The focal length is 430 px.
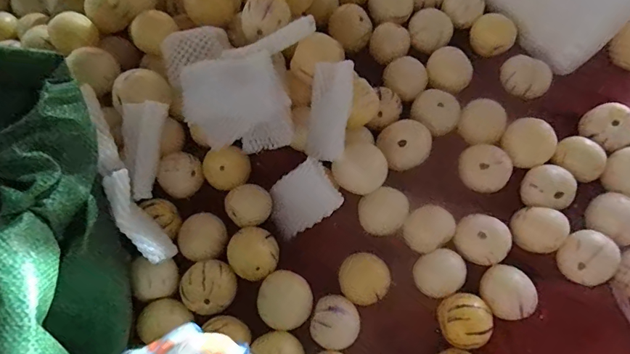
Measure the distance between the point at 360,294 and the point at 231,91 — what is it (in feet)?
0.839

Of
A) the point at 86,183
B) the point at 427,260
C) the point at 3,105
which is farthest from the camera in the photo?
the point at 427,260

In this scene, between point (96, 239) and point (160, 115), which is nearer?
point (96, 239)

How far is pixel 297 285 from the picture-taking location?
45.4 cm

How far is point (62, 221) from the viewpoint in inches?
15.17

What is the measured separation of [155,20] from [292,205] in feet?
0.903

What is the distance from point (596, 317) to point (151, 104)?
0.529 meters

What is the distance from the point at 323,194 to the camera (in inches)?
17.64

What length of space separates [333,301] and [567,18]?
436 millimetres

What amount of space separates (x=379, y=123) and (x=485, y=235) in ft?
0.576

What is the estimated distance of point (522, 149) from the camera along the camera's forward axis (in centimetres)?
50.4

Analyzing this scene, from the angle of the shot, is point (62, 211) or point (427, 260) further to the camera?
point (427, 260)

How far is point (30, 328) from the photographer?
32.2 cm

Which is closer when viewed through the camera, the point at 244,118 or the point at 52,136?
the point at 52,136

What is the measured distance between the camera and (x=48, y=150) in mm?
387

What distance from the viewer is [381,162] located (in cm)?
47.5

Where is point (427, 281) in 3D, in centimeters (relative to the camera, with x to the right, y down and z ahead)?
(12.1, 11.3, 46.2)

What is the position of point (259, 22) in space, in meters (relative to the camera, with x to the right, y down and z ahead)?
(-0.064, -0.178, 0.495)

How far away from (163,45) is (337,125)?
0.226 metres

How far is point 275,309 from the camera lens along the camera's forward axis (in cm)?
44.7

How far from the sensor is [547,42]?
53.9cm

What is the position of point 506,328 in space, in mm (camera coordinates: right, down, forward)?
(210, 166, 472)

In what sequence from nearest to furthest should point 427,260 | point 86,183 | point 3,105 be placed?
point 3,105 < point 86,183 < point 427,260
